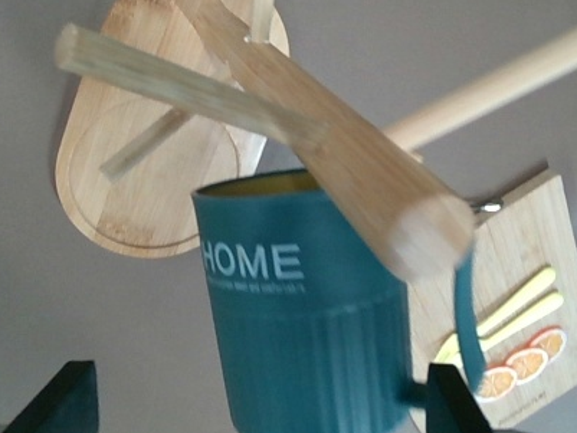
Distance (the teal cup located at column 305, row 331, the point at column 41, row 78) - 10.6 inches
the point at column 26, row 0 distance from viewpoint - 13.1 inches
